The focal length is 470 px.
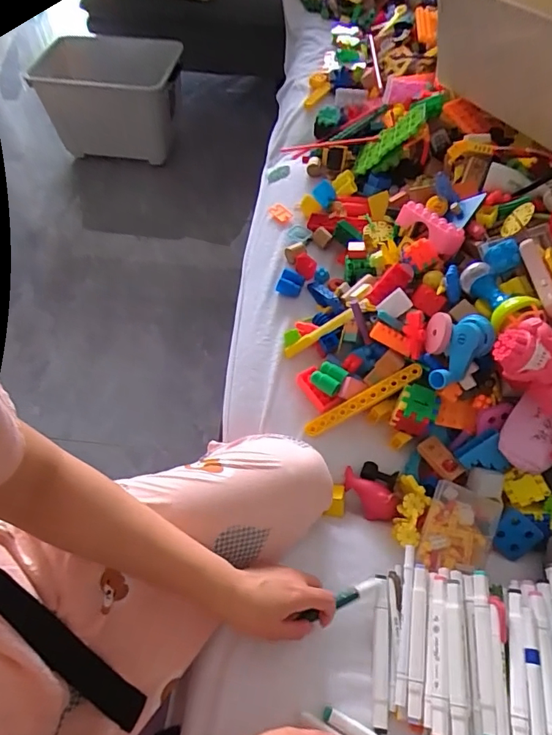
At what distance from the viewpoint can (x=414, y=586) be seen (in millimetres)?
535

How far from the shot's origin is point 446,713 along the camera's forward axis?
0.458 meters

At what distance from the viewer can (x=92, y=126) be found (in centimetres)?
151.6

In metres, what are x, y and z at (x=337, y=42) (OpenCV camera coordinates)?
(0.167, -0.883, 1.276)

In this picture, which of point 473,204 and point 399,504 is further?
point 473,204

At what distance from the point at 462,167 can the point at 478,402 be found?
0.437 m

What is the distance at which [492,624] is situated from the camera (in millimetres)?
487

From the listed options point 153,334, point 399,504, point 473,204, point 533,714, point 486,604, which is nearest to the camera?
point 533,714

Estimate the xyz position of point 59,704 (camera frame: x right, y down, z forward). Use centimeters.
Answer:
(-20.2, 31.5, 43.9)

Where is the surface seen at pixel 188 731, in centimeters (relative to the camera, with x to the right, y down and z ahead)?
(-9.3, 38.6, 49.9)

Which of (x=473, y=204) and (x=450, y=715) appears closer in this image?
(x=450, y=715)

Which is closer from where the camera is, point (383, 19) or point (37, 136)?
point (383, 19)

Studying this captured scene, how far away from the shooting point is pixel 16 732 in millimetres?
397

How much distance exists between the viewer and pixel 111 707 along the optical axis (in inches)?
18.43

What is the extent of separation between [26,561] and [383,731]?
0.400 meters

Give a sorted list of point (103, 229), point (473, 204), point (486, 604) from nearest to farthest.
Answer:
point (486, 604) < point (473, 204) < point (103, 229)

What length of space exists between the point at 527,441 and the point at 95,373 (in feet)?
3.237

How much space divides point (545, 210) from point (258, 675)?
0.726m

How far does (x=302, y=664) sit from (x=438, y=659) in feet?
0.483

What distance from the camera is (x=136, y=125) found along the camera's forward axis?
150.8 cm

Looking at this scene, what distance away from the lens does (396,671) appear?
497mm

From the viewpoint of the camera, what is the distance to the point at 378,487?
0.614 meters

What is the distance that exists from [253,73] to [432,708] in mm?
1801
